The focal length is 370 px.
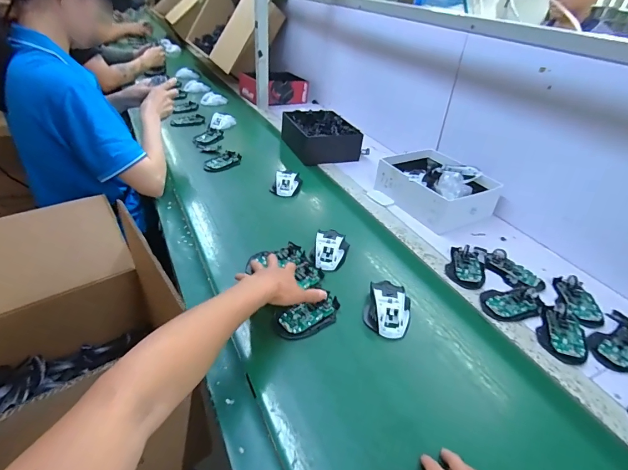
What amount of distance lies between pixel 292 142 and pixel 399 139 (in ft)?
1.96

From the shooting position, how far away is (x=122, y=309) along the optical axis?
827 mm

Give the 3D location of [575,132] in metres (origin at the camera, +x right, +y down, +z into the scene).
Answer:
(0.552, -0.216, 0.778)

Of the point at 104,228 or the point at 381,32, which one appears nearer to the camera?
the point at 104,228

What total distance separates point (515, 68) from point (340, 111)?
83.3cm

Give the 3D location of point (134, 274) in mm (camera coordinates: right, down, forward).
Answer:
(-397, 88, 815)

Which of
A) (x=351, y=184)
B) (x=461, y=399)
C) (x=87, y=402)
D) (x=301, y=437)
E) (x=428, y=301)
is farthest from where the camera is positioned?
(x=351, y=184)

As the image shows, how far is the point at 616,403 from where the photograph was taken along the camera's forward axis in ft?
1.66

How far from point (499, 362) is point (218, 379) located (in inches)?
16.03

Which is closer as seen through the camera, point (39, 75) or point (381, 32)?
point (39, 75)

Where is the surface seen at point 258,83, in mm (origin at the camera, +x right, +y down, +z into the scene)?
(-209, -575, 1396)

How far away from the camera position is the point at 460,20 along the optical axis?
0.92 metres

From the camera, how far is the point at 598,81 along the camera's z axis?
72.1cm

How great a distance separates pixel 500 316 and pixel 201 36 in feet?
6.66

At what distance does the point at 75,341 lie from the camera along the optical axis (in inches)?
30.95

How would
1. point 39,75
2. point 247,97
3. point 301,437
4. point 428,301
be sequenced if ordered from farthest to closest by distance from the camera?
point 247,97 > point 39,75 > point 428,301 > point 301,437

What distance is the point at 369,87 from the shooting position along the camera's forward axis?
149.1 cm

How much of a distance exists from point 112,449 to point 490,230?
2.706 ft

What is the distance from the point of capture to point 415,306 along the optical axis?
2.052ft

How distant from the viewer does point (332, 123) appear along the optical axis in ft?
3.75

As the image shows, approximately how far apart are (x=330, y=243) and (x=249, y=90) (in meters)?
1.07

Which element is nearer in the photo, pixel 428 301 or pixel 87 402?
pixel 87 402

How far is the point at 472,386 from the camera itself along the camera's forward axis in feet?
1.76
